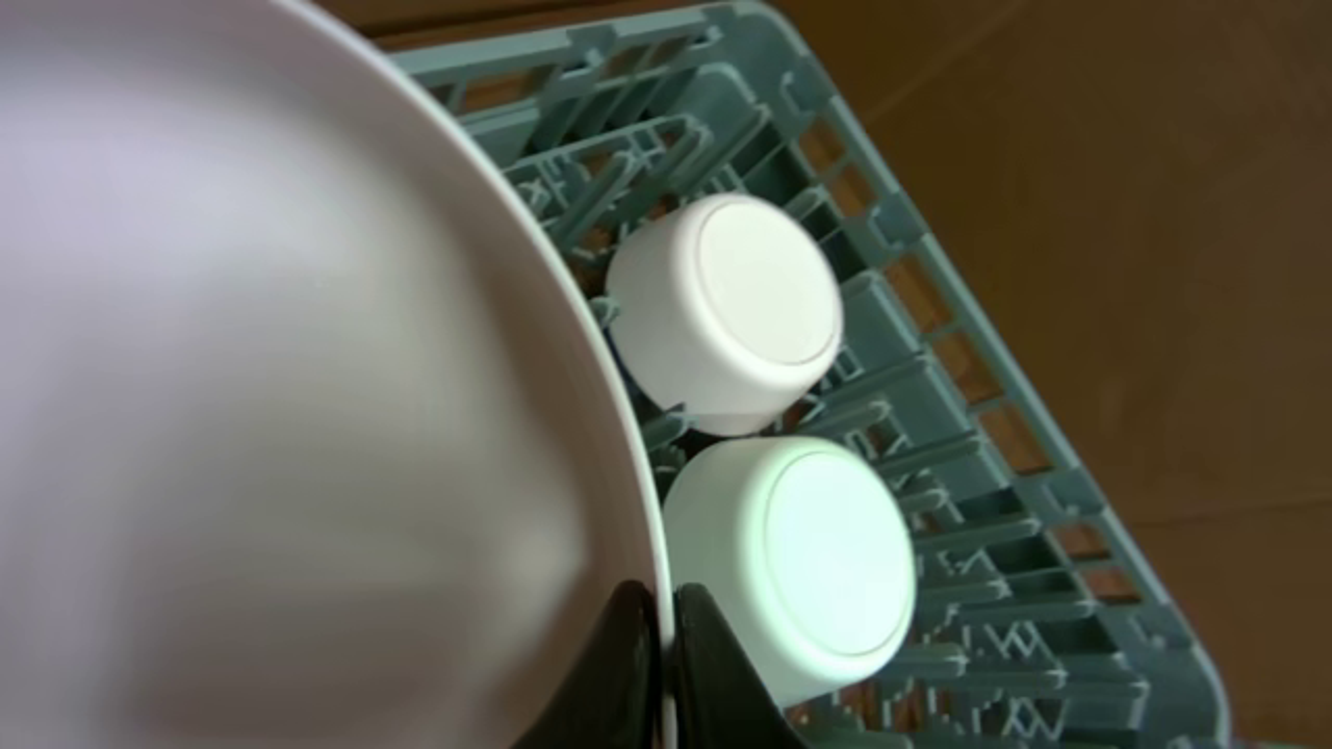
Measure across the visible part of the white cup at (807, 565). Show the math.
Real span: about 10.4 cm
Edge pixels: (708, 450), (888, 660)
Span in the image = sqrt((888 - 708)^2 + (660 - 450)^2) = 277 px
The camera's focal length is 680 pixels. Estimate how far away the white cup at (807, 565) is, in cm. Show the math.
Depth = focal length * real span / span in the image = 680 * 10.4 / 277 = 25.5 cm
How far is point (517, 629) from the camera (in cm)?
12.2
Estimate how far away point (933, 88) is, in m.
0.422
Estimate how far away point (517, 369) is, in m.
0.112
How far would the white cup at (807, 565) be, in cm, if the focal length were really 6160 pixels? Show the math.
Depth = focal length * real span / span in the image = 6160 * 10.4 / 277 = 231.3 cm
